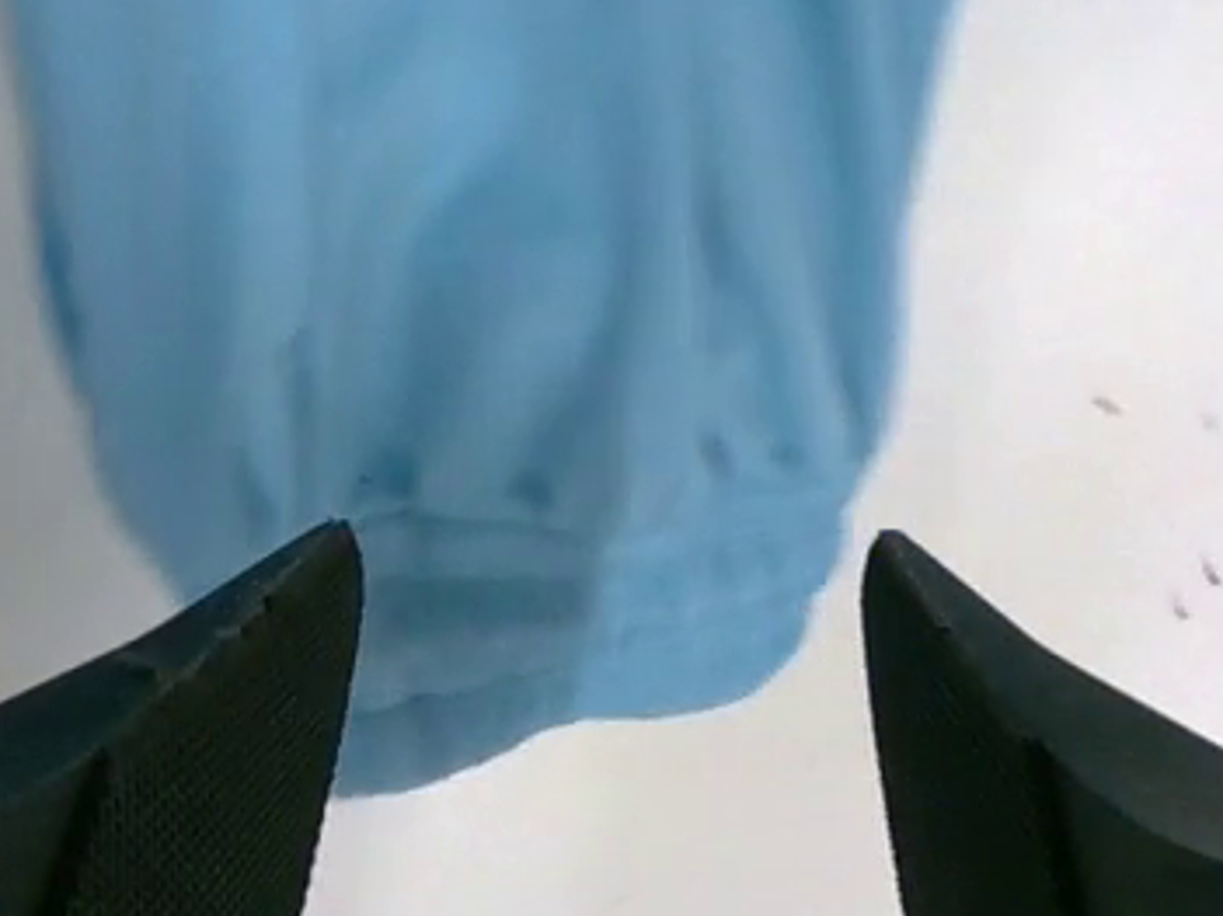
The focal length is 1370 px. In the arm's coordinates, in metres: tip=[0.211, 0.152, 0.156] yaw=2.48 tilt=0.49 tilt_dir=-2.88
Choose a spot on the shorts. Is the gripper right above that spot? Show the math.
Shorts: pixel (458, 78)
Where the gripper would land: (411, 143)
Offset right in the picture ≈ 0.010 m
Offset up in the picture ≈ 0.013 m
Picture right, in the arm's axes = (cos(yaw), sin(yaw)) = (cos(2.48), sin(2.48)) = (-0.789, 0.614)
Picture up, in the arm's axes = (-sin(yaw), cos(yaw)) = (-0.614, -0.789)
Move = offset right * picture right + offset up * picture up = 0.010 * (-0.789, 0.614) + 0.013 * (-0.614, -0.789) = (-0.016, -0.004) m
Goal = tip + move = (0.211, 0.152) + (-0.016, -0.004) = (0.195, 0.148) m
Distance to move = sqrt((-0.016)^2 + (-0.004)^2) = 0.016 m
Lined up (within 0.02 m)? 0.016 < 0.02, so yes
